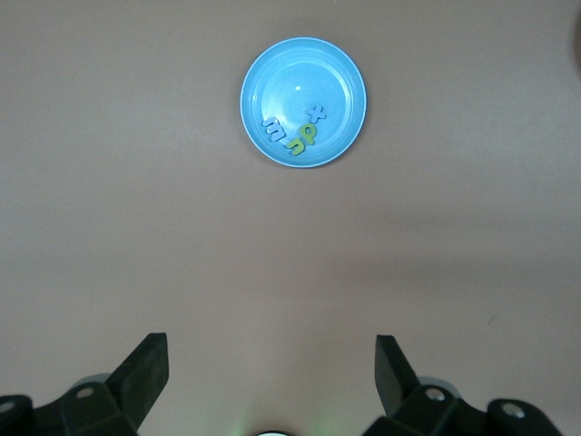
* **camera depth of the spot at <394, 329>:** 25.0in
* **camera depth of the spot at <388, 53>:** 22.1in
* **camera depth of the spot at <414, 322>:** 24.9in
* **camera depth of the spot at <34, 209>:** 24.7in
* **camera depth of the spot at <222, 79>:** 22.8in
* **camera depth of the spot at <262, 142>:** 22.8in
